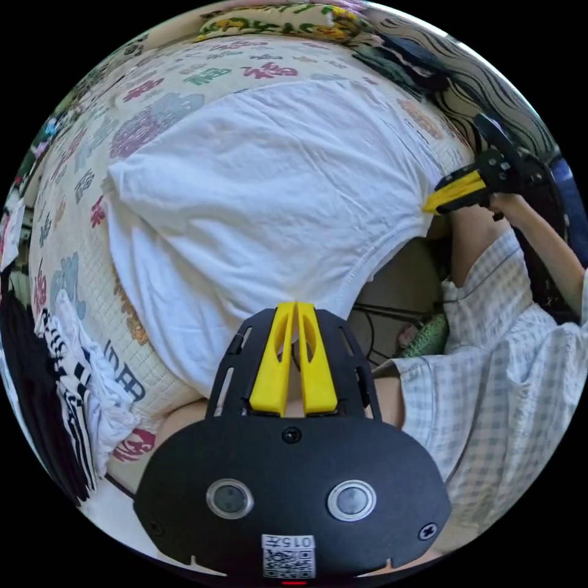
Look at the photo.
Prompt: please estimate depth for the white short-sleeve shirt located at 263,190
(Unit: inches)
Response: Roughly 8.5 in from the viewpoint.

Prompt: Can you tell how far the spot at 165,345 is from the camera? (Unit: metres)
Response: That's 0.193 m.

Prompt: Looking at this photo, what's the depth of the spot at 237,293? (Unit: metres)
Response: About 0.207 m from the camera.

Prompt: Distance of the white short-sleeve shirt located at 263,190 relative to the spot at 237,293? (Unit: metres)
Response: Around 0.151 m, point to point.

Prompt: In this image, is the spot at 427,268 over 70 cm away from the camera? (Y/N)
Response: Y

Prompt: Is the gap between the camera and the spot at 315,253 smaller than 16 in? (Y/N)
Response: Y

